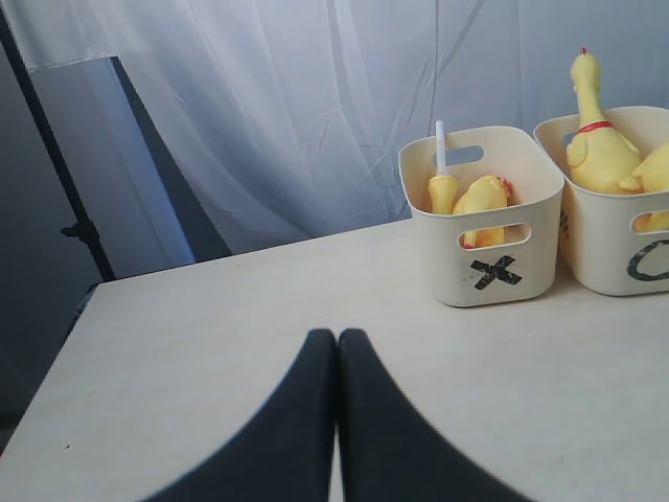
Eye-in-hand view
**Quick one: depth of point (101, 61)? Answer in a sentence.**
The image puts point (101, 61) at a depth of 989 mm.

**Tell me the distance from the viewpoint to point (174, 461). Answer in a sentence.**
Looking through the camera, point (174, 461) is about 541 mm away.

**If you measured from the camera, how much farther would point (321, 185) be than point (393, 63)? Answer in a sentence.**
Point (321, 185) is farther from the camera than point (393, 63) by 154 mm.

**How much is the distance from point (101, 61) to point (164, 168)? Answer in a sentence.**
Measured point to point, point (101, 61) and point (164, 168) are 243 mm apart.

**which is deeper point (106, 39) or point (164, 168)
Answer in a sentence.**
Of point (106, 39) and point (164, 168), the one sitting further away is point (164, 168).

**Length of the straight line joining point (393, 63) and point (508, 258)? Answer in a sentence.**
distance from point (393, 63) to point (508, 258) is roughly 420 mm

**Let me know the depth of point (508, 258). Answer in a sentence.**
Point (508, 258) sits 599 mm from the camera.

